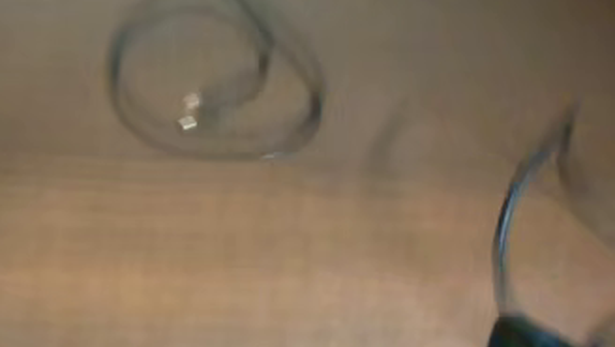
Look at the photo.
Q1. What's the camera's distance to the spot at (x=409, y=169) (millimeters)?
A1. Approximately 493 millimeters

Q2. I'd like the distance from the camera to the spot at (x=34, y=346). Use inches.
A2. Approximately 14.8 inches

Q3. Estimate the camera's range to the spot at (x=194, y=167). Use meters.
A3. Approximately 0.456 meters

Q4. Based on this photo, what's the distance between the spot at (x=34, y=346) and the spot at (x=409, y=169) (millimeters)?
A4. Approximately 301 millimeters

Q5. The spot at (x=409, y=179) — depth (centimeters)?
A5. Approximately 49.0 centimeters

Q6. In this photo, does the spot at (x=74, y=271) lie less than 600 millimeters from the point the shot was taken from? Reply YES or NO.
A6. YES

